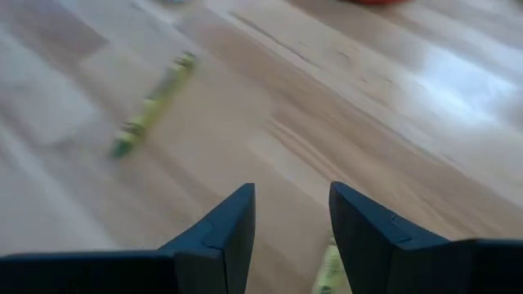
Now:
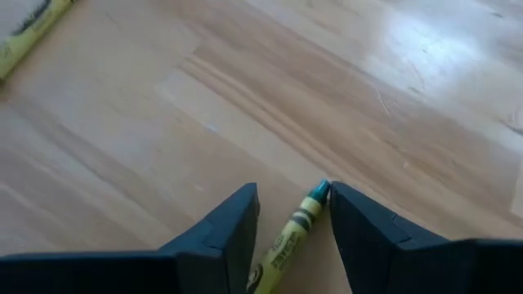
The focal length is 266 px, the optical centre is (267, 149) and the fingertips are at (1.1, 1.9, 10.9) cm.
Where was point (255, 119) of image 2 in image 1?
[319, 172]
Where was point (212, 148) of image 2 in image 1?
[287, 192]
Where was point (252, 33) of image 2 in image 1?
[317, 104]
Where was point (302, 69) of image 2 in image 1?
[356, 134]
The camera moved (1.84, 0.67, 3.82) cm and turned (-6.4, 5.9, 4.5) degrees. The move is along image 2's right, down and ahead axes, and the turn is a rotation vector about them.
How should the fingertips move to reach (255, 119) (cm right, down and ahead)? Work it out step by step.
In image 1: (319, 172)
Lens distortion: small
Without the rotation = (319, 172) rotated by (6.4, -5.9, -4.5) degrees = (291, 139)
Shift in x = 291 - 255 = 36 px
Pixels from centre = 291 - 267 = 24 px
Depth = (focal length · move right - pixels from centre · move ahead) / shift = (266 · 1.84 - 24 · 3.82) / 36 = (489.44 - 91.68) / 36 = 397.76 / 36 = 11.0 cm
Right of the camera = (x - centre x) · depth / focal length = (255 - 267) · 11.0 / 266 = -0.5 cm
Down from the camera = (y - centre y) · depth / focal length = (119 - 149) · 11.0 / 266 = -1.2 cm
Offset = (right, down, depth) - fingertips = (-0.5, -1.2, 11.0) - (1.1, 1.9, 10.9) = (-1.6, -3.1, 0.1) cm
Between the fingers? no
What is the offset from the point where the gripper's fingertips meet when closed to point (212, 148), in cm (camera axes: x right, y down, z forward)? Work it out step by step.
In image 1: (287, 192)
Lens distortion: small
Without the rotation = (287, 192) rotated by (6.4, -5.9, -4.5) degrees = (262, 161)
Shift in x = 262 - 212 = 50 px
Pixels from centre = 262 - 267 = -5 px
Depth = (focal length · move right - pixels from centre · move ahead) / shift = (266 · 1.84 - (-5) · 3.82) / 50 = (489.44 - (-19.1)) / 50 = 508.54 / 50 = 10.2 cm
Right of the camera = (x - centre x) · depth / focal length = (212 - 267) · 10.2 / 266 = -2.1 cm
Down from the camera = (y - centre y) · depth / focal length = (148 - 149) · 10.2 / 266 = 0.0 cm
Offset = (right, down, depth) - fingertips = (-2.1, 0.0, 10.2) - (1.1, 1.9, 10.9) = (-3.2, -1.9, -0.7) cm
Between the fingers? no
